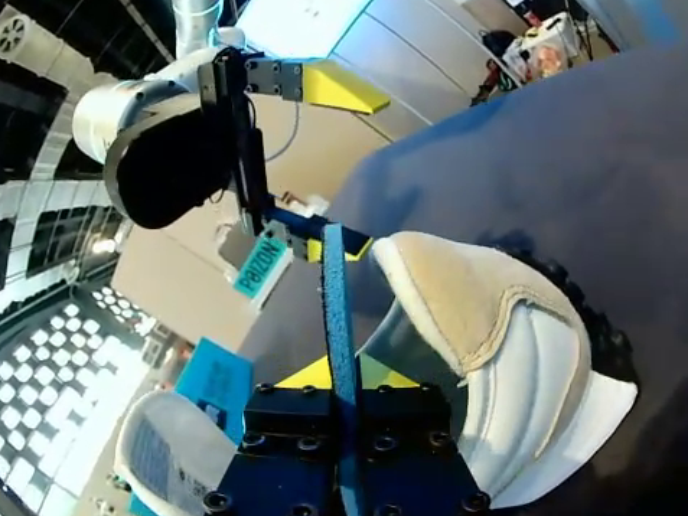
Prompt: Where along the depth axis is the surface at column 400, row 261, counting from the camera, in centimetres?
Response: 8.0

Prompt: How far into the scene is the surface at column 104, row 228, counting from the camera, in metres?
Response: 4.454

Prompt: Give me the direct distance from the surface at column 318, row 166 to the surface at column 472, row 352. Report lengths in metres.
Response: 2.149

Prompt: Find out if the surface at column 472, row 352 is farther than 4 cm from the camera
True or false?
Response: True.

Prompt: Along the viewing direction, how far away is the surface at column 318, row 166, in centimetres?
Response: 209.8

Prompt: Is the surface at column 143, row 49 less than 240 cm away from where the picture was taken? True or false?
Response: False.

